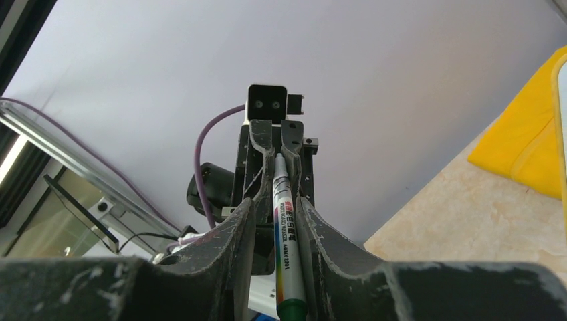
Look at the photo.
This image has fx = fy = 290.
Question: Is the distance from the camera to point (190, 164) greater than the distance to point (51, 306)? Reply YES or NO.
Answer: YES

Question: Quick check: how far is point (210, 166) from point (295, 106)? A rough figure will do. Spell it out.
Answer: Twelve centimetres

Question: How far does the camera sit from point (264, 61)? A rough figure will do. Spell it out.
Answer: Sixty-eight centimetres

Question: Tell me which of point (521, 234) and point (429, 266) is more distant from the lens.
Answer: Point (521, 234)

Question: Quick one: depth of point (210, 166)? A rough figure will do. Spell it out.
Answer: Thirty-five centimetres

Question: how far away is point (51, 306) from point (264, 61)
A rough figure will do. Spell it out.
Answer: Seventy centimetres

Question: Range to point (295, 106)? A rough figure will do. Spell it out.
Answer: Thirty-two centimetres

